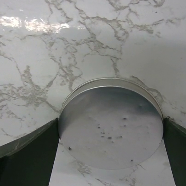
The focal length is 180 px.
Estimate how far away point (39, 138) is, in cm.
10.7
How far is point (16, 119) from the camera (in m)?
0.154
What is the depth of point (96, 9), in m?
0.112
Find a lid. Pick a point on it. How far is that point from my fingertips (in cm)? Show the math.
Where the fingertips would meet: pixel (111, 125), depth: about 14.9 cm
Lid: pixel (111, 128), depth: about 13.9 cm
Ahead = object depth - fingertip depth = 13.9 - 14.9 = -1.0 cm
Right of the fingertips: about 0.0 cm
Down from the fingertips: about 0.1 cm
Distance = sqrt(ahead^2 + right^2 + down^2) = sqrt((-1.0)^2 + 0.0^2 + 0.1^2) = 1.0 cm
